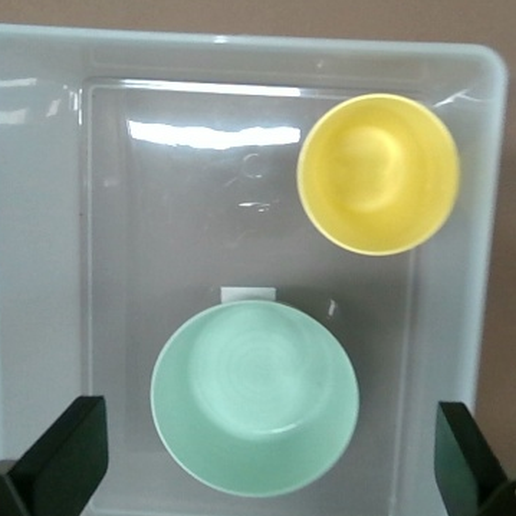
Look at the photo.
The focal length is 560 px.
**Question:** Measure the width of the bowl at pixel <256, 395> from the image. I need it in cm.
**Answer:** 12.1

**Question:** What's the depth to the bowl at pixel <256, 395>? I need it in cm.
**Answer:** 36.8

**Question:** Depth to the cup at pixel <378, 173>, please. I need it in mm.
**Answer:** 345

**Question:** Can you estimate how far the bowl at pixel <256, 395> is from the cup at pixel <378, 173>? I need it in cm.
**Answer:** 16.6

